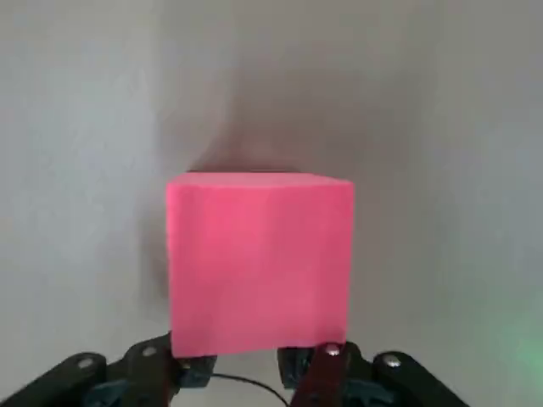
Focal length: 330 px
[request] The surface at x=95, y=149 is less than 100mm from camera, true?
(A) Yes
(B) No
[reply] (B)
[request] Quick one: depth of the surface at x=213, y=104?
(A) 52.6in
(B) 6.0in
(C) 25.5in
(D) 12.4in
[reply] (B)
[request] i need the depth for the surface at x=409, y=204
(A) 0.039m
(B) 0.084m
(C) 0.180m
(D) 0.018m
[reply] (C)
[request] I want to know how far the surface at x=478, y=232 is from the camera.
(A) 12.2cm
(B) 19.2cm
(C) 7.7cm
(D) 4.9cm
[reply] (B)
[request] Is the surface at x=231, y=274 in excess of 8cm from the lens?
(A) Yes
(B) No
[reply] (A)
